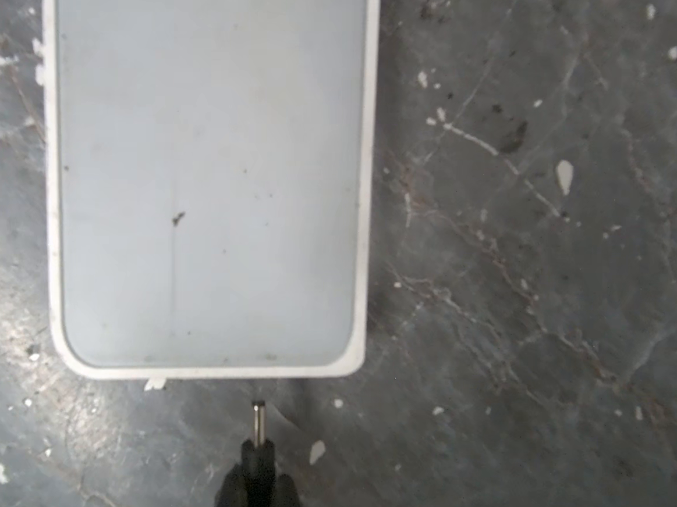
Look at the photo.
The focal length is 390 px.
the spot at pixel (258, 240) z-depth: 8.5 cm
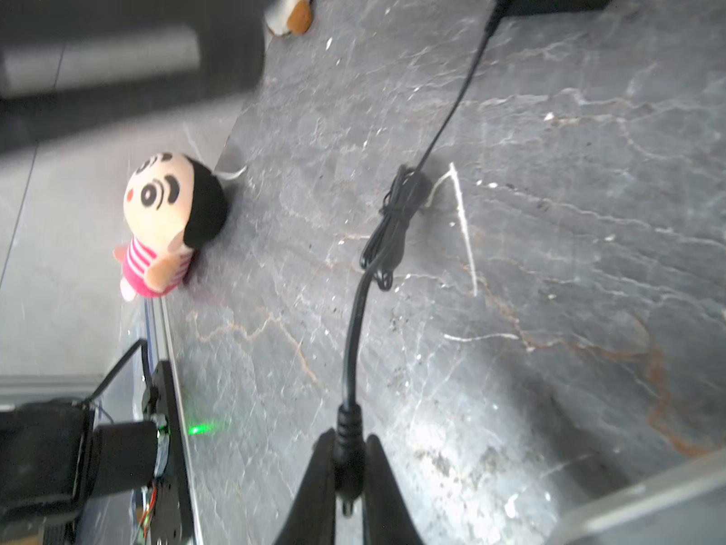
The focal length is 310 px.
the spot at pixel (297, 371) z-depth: 21.7 cm
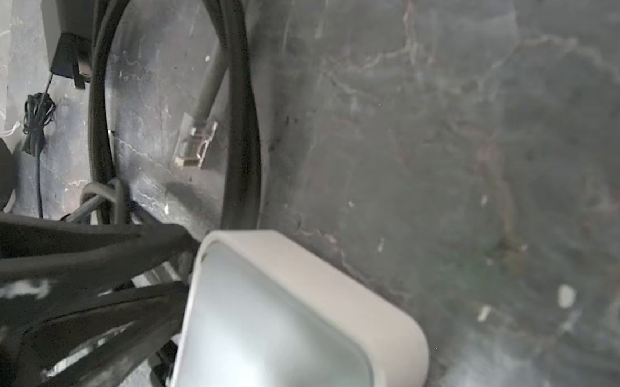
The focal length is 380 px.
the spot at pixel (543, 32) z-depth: 7.8 cm
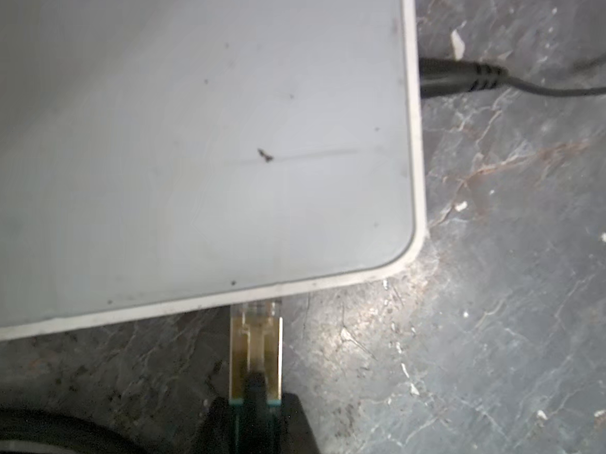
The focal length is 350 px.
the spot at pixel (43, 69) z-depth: 5.8 cm
